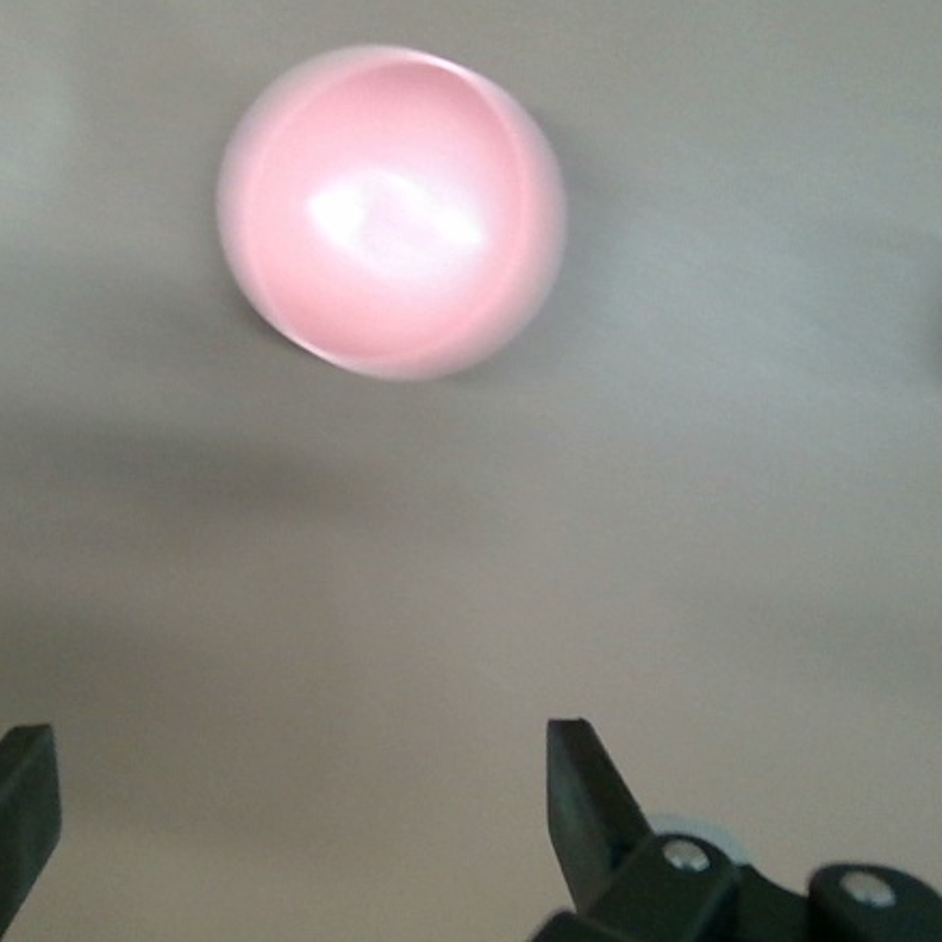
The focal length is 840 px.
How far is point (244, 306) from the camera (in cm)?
42.8
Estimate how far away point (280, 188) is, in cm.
38.2
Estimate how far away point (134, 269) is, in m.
0.432
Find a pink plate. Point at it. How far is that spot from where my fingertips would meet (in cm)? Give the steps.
Where the fingertips would meet: at (305, 732), depth: about 16.4 cm
Pink plate: at (390, 209), depth: about 40.1 cm
Ahead = object depth - fingertip depth = 40.1 - 16.4 = 23.7 cm
Right of the fingertips: about 2.5 cm
Down from the fingertips: about -16.5 cm
Distance = sqrt(ahead^2 + right^2 + down^2) = sqrt(23.7^2 + 2.5^2 + (-16.5)^2) = 29.0 cm
